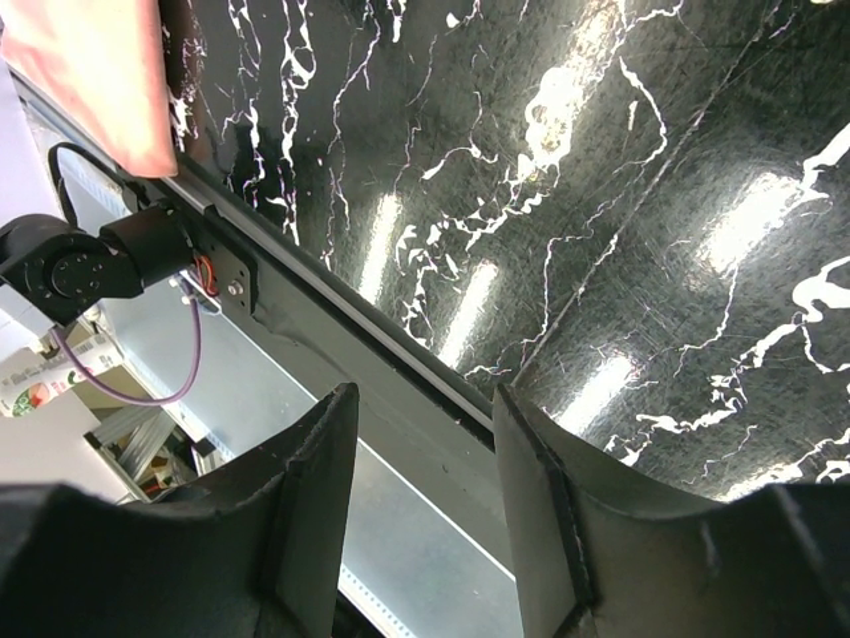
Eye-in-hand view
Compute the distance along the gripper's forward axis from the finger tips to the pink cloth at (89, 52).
About 31.4 cm, forward only.
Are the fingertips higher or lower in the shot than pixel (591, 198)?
In the shot, the fingertips appear lower than pixel (591, 198).
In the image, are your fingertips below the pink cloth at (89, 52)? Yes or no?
Yes.
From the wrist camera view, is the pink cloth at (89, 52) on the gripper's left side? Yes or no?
Yes
